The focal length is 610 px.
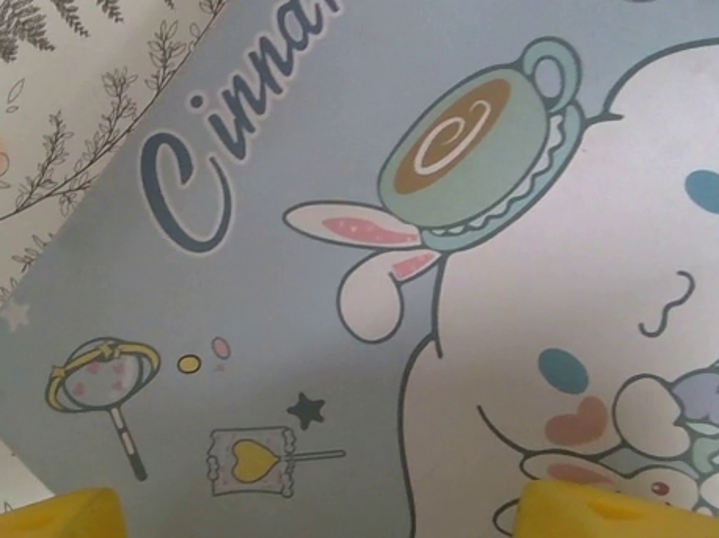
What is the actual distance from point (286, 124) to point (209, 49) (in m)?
0.020

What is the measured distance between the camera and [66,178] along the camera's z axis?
192 mm

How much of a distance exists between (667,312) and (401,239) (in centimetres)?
4.1

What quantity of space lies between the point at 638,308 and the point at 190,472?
7.6 centimetres

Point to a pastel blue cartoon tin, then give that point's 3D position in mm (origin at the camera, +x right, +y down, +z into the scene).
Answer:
(332, 146), at (-5, -20, 100)

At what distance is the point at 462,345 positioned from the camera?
9.6cm

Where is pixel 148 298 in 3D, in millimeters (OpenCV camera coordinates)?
(-36, 5, 103)

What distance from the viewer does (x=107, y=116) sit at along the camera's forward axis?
19.2 centimetres

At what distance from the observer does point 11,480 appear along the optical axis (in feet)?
0.599

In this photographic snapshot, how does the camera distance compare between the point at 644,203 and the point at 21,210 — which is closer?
the point at 644,203

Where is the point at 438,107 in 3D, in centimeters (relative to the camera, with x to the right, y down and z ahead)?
(1.2, -2.5, 9.8)

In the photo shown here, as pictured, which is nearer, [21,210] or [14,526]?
[14,526]

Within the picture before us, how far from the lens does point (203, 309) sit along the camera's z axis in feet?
0.332

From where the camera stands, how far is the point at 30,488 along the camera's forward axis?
0.181 m

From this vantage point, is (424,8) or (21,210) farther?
(21,210)

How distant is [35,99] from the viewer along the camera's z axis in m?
0.197

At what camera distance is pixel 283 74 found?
102 mm
